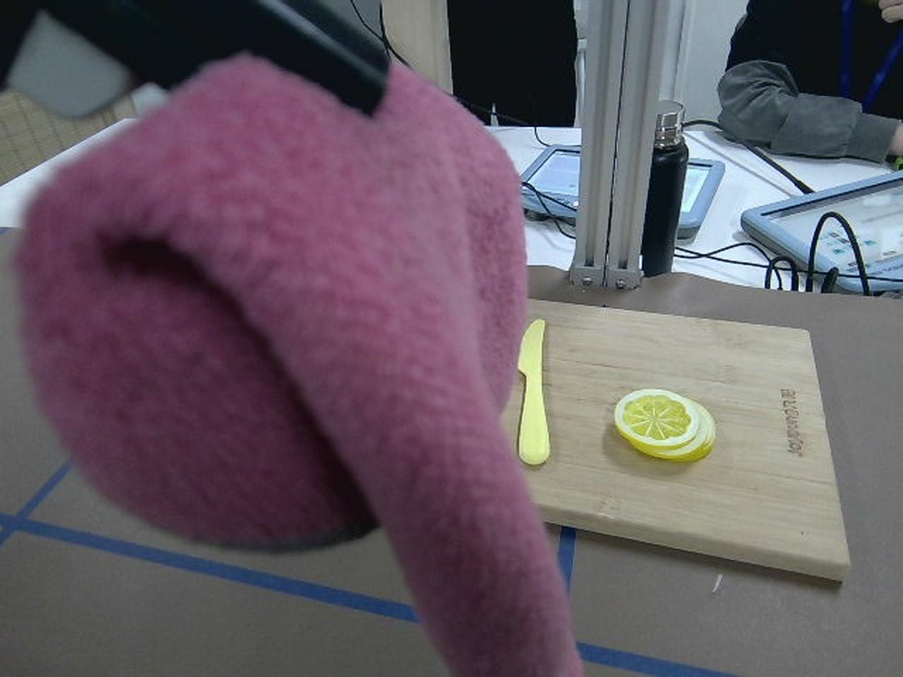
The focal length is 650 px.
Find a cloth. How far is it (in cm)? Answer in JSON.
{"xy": [274, 281], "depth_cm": 9.4}
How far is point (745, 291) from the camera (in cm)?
63.6
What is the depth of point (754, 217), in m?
0.900
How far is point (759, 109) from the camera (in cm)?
111.7
